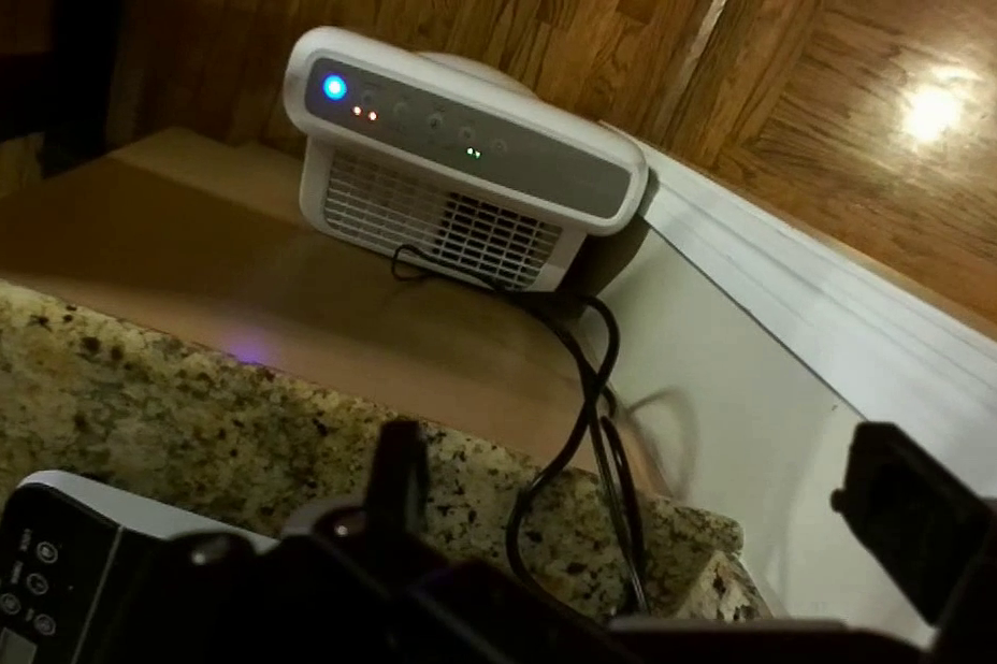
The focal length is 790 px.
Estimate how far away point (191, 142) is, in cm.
125.9
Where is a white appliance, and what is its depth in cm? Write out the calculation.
Position in the image: (457, 170)
Edge pixels: (286, 110), (624, 223)
Size in pixels = √((624 − 286)² + (223 − 110)²) = 356 px
Actual size ≈ 41.4 cm
Distance from the camera = focal length × actual size / size in pixels = 790 × 41.4 / 356 = 91.9 cm
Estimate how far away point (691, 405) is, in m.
0.71
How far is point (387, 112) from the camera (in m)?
0.89
